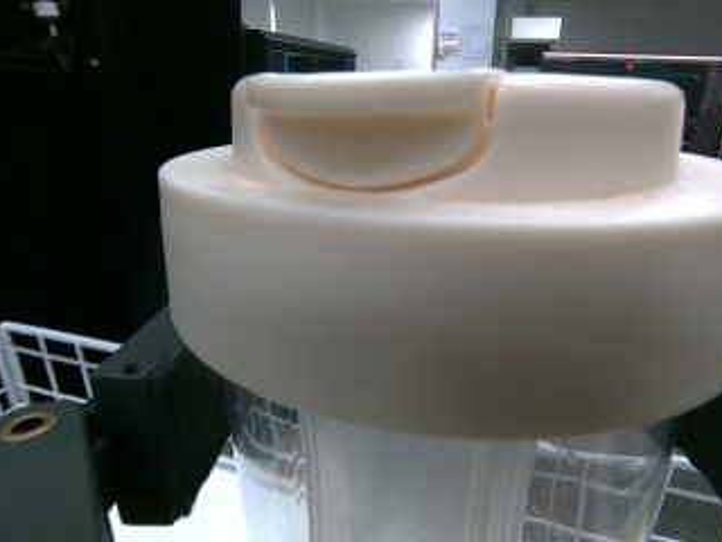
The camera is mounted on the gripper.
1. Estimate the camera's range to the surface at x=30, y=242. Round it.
Around 120 cm.
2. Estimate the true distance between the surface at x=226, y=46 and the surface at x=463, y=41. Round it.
Around 280 cm.
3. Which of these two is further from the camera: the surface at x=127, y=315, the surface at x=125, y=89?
The surface at x=127, y=315.
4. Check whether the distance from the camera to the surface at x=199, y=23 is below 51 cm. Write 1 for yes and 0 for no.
0
